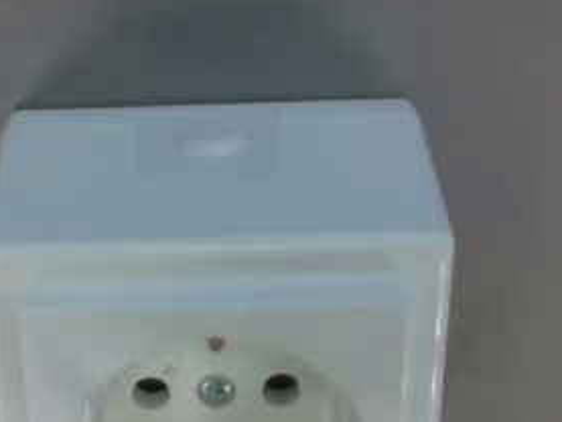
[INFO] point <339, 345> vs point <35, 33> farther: Point <35, 33>.
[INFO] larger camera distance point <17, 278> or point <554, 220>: Point <554, 220>.
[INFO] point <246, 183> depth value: 16.5 cm.
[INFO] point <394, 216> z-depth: 15.8 cm.
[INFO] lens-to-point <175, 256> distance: 15.1 cm.
